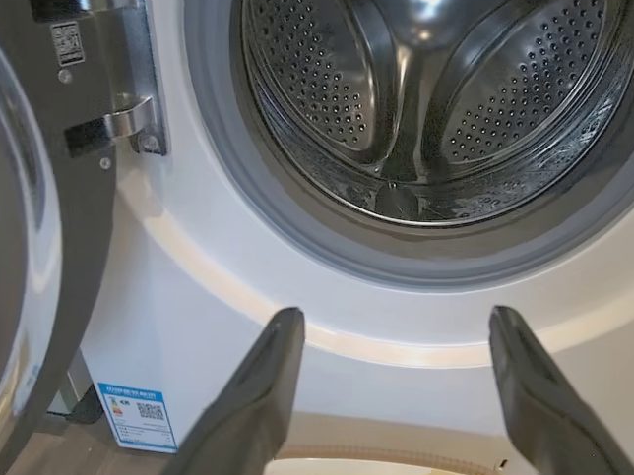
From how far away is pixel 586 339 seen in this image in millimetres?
373

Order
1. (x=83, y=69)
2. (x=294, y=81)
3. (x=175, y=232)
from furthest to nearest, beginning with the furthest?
(x=175, y=232)
(x=294, y=81)
(x=83, y=69)

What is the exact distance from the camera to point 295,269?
409 millimetres

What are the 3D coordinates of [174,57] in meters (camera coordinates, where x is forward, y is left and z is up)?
(0.327, 0.089, 0.114)

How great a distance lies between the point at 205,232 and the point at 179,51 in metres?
0.138

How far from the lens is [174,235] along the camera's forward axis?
40.2 centimetres

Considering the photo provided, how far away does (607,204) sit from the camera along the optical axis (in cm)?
32.0

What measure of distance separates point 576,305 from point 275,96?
0.287m

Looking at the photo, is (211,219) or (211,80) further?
(211,219)

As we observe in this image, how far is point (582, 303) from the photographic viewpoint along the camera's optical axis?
370 millimetres

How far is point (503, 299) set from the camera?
1.269 feet

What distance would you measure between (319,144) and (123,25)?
0.455ft

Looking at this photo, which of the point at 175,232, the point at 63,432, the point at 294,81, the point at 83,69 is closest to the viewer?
the point at 83,69

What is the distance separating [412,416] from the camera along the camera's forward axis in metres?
0.466

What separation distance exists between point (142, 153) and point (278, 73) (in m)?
0.117

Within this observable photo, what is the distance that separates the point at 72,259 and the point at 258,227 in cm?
12.6

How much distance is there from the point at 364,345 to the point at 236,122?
0.726 ft

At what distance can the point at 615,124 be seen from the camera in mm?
305

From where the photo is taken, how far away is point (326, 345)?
0.433m

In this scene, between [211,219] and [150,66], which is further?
[211,219]

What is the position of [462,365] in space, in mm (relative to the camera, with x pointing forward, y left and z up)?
(416, -129, -115)

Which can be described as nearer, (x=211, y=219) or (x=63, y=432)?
(x=211, y=219)

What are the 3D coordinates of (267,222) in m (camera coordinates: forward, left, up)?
(0.388, 0.038, 0.011)
